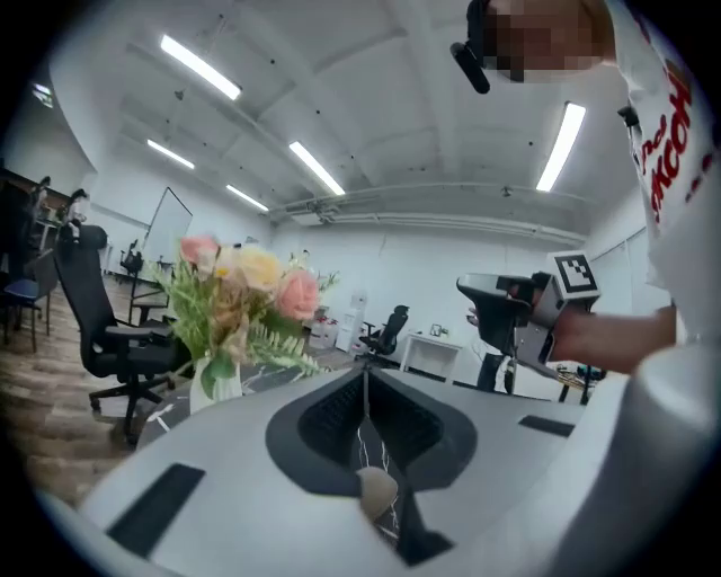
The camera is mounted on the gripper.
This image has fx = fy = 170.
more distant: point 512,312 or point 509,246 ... point 509,246
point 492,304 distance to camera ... 0.6 feet
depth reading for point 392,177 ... 10.7 feet
